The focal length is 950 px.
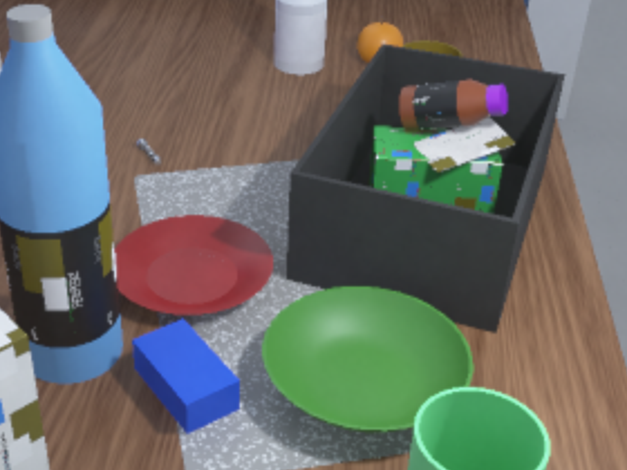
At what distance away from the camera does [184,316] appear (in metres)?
0.865

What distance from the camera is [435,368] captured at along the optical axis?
81.1 cm

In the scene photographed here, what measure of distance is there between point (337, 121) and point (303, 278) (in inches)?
6.28

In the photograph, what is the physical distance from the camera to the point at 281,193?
103.9 cm

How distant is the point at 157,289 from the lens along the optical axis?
0.888 m

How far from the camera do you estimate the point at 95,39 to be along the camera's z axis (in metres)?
1.349

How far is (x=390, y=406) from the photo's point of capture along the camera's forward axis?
30.83 inches

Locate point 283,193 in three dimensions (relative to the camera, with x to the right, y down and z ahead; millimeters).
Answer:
(-33, -45, 1039)

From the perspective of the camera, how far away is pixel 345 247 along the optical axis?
2.861ft

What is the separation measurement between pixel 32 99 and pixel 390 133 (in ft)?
1.473

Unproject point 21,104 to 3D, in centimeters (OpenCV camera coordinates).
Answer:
(-20.3, -9.1, 65.0)

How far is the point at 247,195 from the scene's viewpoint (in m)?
1.033

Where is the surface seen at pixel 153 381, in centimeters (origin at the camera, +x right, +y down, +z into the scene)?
(-13.1, 12.0, 77.8)

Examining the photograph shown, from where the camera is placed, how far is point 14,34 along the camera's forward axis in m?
0.639
